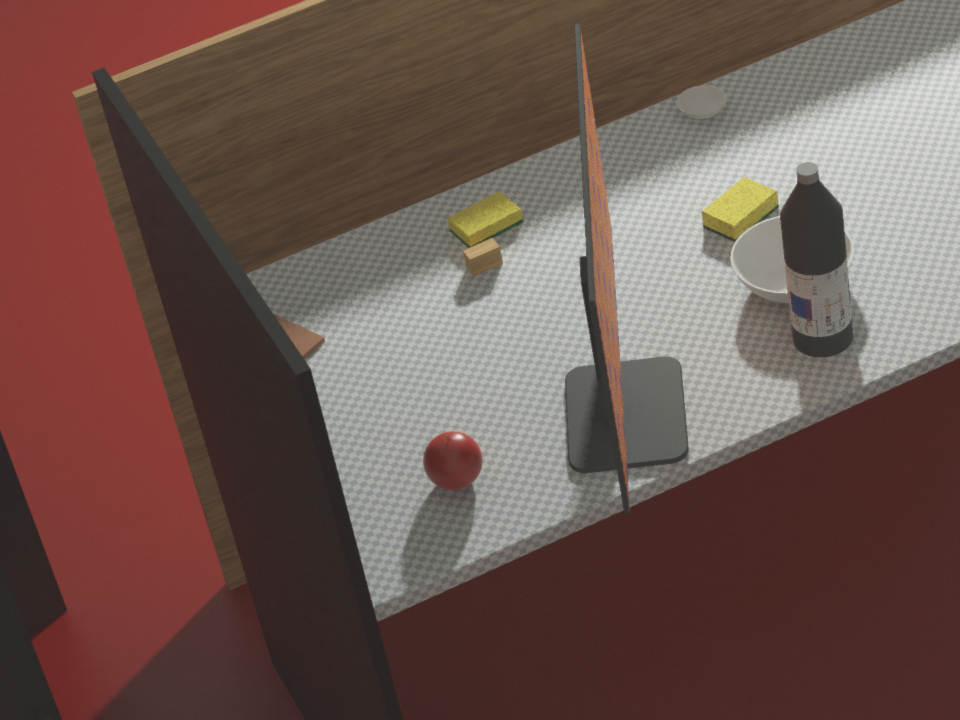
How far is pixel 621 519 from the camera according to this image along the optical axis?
4.875 meters

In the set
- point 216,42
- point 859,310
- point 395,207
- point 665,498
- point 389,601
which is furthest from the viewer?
point 665,498

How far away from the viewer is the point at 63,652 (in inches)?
190.59

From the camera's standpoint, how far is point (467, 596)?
15.715ft

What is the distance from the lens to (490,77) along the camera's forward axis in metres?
4.492

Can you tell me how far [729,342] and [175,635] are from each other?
4.562 feet

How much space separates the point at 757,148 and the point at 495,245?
46.6cm

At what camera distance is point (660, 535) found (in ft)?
15.844

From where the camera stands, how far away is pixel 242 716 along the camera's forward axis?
465.8 centimetres

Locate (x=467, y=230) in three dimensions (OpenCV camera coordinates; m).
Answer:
(-0.019, -0.201, 4.167)

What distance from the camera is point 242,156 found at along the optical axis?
14.316ft

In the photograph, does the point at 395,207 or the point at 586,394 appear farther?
the point at 395,207

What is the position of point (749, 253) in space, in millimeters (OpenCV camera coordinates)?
(404, -160, 4018)

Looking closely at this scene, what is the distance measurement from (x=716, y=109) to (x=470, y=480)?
915 mm

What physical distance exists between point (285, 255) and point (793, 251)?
1083 mm

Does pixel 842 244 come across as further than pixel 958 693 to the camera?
No

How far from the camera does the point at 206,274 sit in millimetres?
3666
